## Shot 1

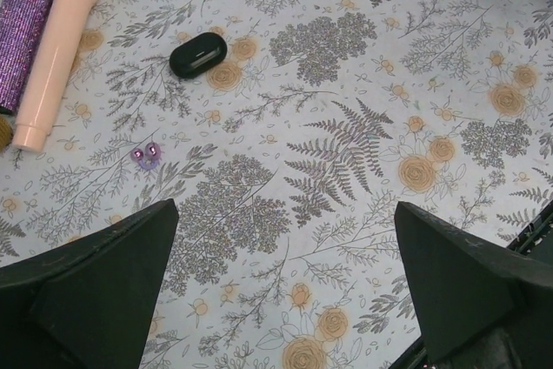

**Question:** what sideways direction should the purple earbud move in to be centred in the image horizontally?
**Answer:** right

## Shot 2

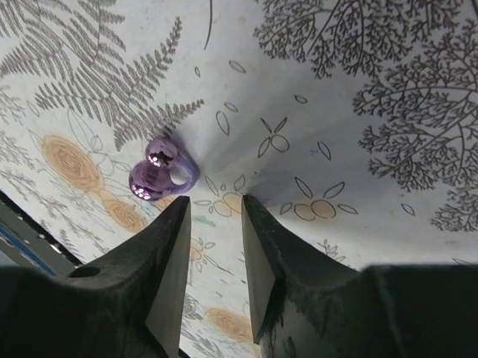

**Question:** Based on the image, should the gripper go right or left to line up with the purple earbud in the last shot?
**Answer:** left

